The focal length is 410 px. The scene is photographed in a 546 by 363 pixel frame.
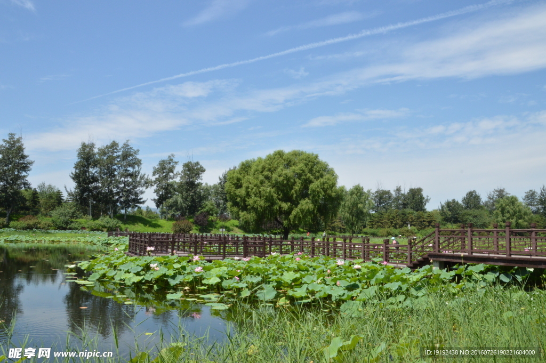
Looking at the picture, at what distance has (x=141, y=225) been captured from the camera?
189 ft

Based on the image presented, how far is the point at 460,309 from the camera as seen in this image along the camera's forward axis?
5.50 metres

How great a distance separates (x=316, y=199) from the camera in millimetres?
41438

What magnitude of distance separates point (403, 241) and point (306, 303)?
31.2 meters

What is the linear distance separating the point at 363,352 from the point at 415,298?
363 centimetres

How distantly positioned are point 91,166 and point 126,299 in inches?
2180

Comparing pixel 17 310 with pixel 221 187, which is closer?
pixel 17 310

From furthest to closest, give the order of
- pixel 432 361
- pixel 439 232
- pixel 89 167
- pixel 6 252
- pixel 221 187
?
pixel 221 187, pixel 89 167, pixel 6 252, pixel 439 232, pixel 432 361

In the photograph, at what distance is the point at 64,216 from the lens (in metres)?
51.2

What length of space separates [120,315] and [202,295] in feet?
9.51

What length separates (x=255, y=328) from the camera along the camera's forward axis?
17.5 ft

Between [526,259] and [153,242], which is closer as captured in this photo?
[526,259]

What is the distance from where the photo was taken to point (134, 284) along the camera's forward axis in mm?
13203

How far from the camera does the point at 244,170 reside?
46.5 meters

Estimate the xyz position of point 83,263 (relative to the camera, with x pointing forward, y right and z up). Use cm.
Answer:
(1634, -762, -329)

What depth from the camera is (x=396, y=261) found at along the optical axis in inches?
690

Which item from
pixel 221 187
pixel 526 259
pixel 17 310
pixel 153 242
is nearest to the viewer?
pixel 17 310

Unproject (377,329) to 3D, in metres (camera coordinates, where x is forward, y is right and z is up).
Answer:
(5.49, 1.42, -2.01)

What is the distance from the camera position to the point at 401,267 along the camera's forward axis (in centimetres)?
1591

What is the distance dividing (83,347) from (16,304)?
22.7 feet

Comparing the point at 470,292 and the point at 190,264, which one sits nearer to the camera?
the point at 470,292

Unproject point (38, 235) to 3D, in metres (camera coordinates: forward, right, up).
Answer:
(42.28, -24.50, -5.62)

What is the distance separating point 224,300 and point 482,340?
23.9 feet
